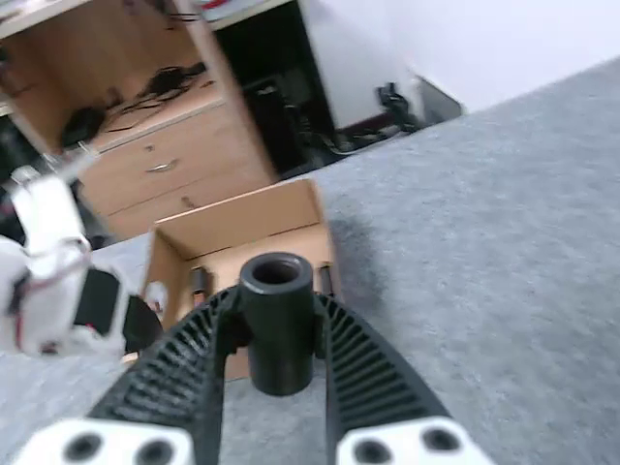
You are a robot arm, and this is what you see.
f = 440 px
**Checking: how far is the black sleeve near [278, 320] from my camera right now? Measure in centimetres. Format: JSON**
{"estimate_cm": 11}

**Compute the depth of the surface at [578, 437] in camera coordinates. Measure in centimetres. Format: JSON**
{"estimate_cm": 28}

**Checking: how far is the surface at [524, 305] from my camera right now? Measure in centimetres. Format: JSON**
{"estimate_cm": 35}

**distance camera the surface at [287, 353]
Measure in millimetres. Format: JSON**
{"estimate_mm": 122}

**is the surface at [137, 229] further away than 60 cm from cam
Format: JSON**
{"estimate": true}

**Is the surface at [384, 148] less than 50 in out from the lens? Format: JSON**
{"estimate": true}

